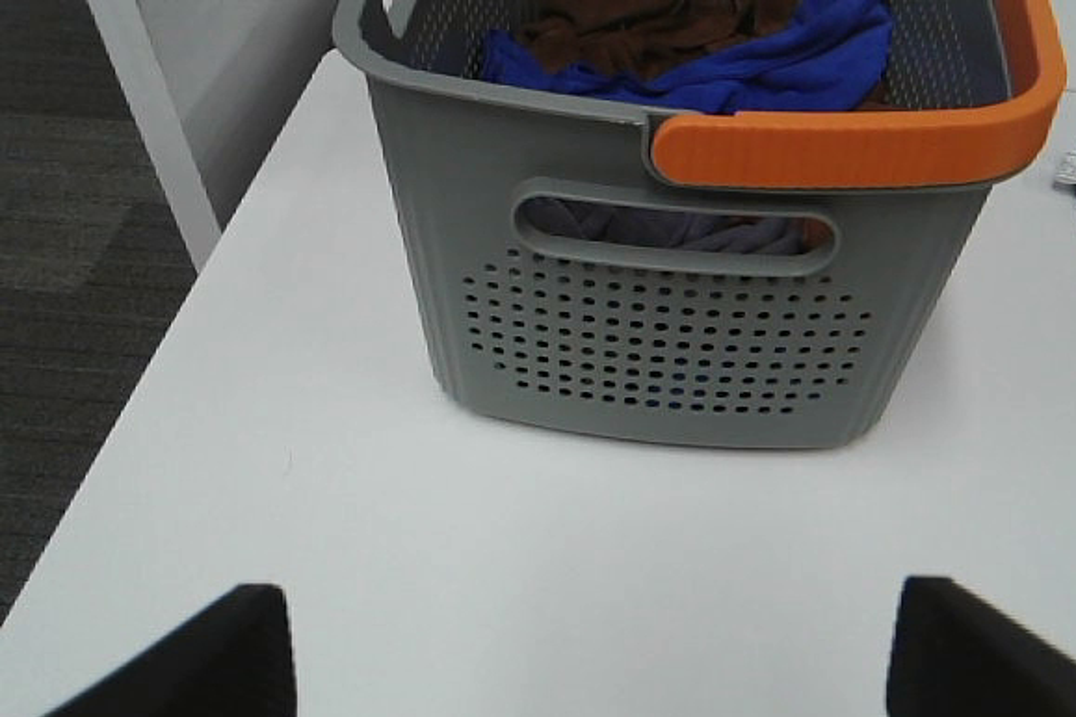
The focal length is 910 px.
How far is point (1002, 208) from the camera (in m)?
0.585
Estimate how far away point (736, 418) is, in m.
0.430
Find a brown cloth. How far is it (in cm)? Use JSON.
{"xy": [645, 38], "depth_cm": 58.0}
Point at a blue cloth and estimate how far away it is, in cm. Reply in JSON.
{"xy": [824, 64], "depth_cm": 55.4}
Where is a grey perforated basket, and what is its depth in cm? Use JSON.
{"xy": [655, 344], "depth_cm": 39.6}
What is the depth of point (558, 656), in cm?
38.4
